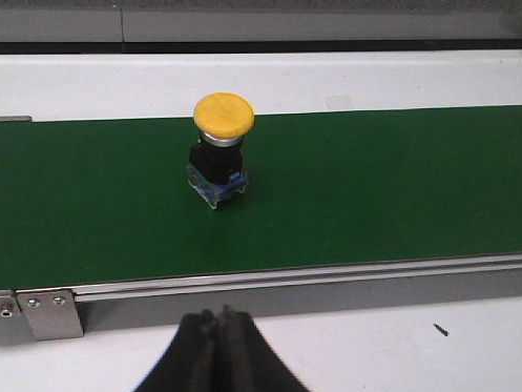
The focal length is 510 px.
> Tap the metal bracket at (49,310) on its left side, camera view. Does the metal bracket end up farther or closer, relative to the yellow button at (222,115)?
closer
> Dragging the mouse pointer from the yellow button at (222,115) to the metal bracket in this image, which way would it move, left or right?
left
> If you rotated this photo by 180 degrees, would the metal bracket be the higher of the two, compared with the yellow button at (222,115)?
yes
> Using top-left origin pixel coordinates, which of the metal bracket or the yellow button at (222,115) has the maximum vertical coordinate?
the metal bracket
